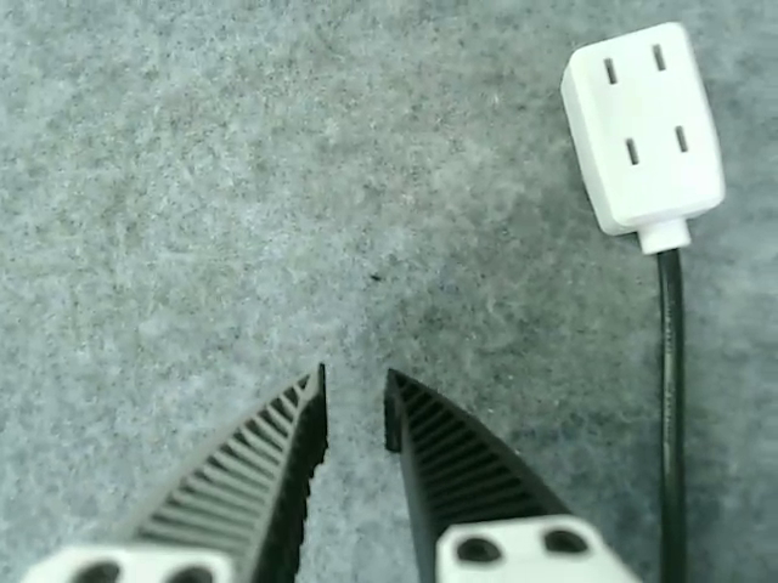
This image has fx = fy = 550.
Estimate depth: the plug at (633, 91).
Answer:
140 millimeters
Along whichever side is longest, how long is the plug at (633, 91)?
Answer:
56 millimeters
